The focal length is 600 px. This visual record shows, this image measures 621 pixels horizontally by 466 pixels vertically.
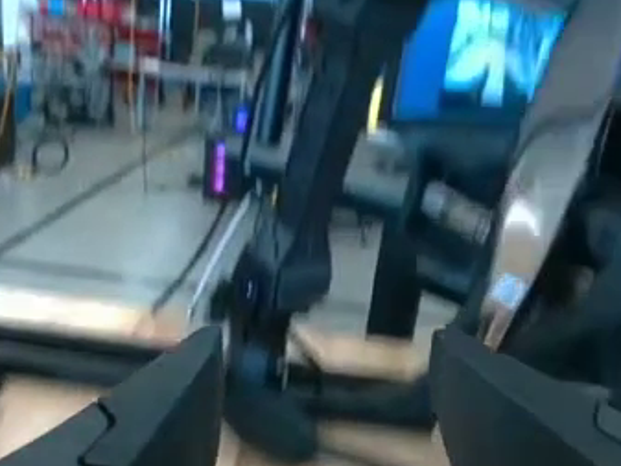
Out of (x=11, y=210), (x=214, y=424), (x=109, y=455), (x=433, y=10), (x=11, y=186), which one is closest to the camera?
(x=109, y=455)

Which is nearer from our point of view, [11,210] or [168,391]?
[168,391]

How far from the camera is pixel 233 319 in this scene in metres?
0.532

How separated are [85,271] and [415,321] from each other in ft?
7.623

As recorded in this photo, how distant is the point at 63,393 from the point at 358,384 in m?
0.281

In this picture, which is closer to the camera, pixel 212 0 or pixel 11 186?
pixel 11 186

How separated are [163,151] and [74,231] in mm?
1893

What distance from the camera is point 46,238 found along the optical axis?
3190 mm

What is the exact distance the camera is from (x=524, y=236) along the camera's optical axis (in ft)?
0.770

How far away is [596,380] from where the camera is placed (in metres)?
0.219

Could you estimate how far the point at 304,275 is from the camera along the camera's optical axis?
51.4cm

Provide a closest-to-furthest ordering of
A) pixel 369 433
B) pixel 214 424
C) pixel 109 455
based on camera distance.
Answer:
1. pixel 109 455
2. pixel 214 424
3. pixel 369 433

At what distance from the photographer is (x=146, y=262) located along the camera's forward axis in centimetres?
307.9

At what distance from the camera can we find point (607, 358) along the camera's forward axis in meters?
0.217

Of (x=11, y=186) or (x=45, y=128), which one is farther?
(x=45, y=128)

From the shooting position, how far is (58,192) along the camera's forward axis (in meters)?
3.995

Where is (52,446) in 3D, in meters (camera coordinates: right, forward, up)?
(-0.028, 0.062, -0.023)

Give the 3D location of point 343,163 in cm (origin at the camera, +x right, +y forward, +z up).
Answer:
(2.6, 48.2, 5.6)

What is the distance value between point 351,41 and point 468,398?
14.64 inches

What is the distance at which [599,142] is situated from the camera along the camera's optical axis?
0.788 ft

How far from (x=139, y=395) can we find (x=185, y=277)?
2.958 m

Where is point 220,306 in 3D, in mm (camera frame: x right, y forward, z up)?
(-83, 540, -67)

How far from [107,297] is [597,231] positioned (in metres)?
2.621
